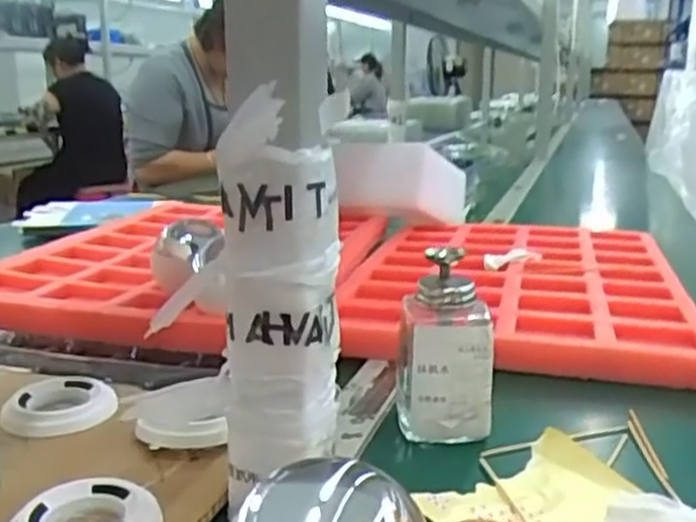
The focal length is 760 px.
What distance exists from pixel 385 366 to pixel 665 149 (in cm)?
156.6

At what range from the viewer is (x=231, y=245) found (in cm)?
36.5

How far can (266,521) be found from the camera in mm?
271

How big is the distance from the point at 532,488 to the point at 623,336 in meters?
0.250

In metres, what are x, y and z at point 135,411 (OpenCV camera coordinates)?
(-0.108, 0.076, 0.386)

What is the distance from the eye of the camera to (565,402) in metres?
0.582

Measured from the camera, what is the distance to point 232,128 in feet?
1.119

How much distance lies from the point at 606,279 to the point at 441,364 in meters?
0.391

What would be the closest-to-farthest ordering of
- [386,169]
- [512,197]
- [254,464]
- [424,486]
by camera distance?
[254,464], [424,486], [386,169], [512,197]

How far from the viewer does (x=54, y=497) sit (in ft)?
1.264

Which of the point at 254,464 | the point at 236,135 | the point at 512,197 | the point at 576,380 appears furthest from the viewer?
the point at 512,197

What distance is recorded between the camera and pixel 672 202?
1.936m

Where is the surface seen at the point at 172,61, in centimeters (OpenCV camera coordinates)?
(-41.7, -47.5, 181.8)

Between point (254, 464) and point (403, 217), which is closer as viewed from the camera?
point (254, 464)

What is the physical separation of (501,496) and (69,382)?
299mm

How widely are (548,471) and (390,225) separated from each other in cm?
61.9

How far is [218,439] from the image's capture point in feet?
1.475

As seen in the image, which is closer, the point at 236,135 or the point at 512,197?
the point at 236,135

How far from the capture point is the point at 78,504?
0.391m

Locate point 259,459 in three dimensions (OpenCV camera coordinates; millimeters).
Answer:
(-45, 101, 389)

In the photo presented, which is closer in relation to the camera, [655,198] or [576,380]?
[576,380]

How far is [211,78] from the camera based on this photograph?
6.194 ft

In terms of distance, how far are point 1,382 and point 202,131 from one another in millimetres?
1490
